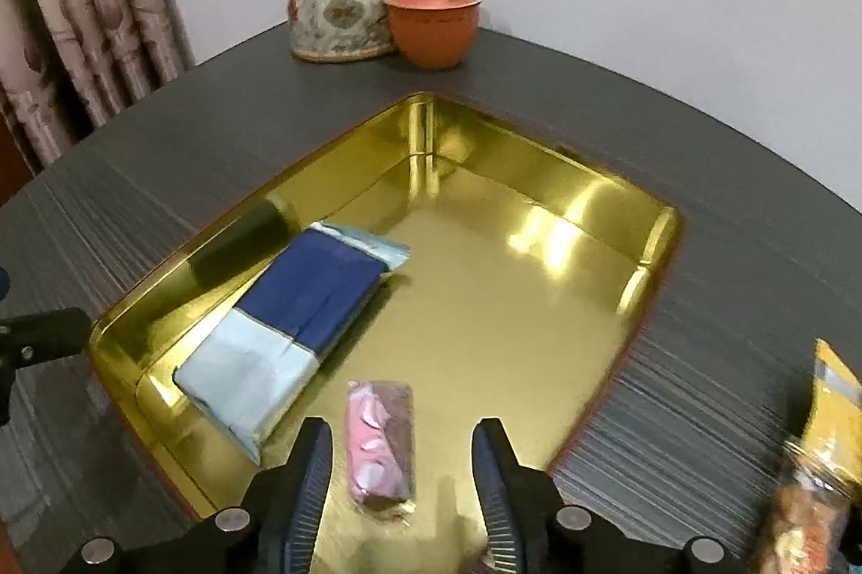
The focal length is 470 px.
Question: The tray or the pink packet, which one's closer?
Answer: Of the pink packet and the tray, the lower depth value goes to the pink packet.

Question: Roughly how far is the floral teapot seen at (337, 10) from the tray seen at (525, 285) in the actual scene?
Answer: The Euclidean distance from the floral teapot seen at (337, 10) to the tray seen at (525, 285) measures 30.6 centimeters.

Question: Before I do anything, I need to know how wide the pink packet is.
Answer: The real-world width of the pink packet is close to 2.3 centimeters.

Question: Give me the range from the camera to the floral teapot.
Answer: The camera is separated from the floral teapot by 34.9 centimeters.

